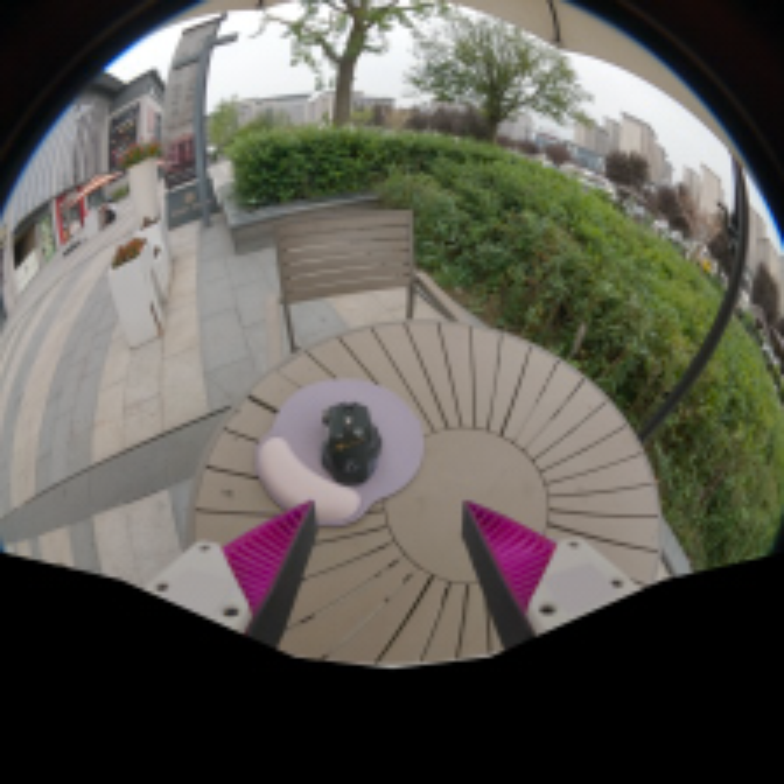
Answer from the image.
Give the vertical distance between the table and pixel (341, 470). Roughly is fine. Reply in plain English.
It's 3 cm up.
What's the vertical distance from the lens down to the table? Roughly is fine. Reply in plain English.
It's 40 cm up.
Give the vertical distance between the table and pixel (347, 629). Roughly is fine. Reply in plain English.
It's 0 cm up.
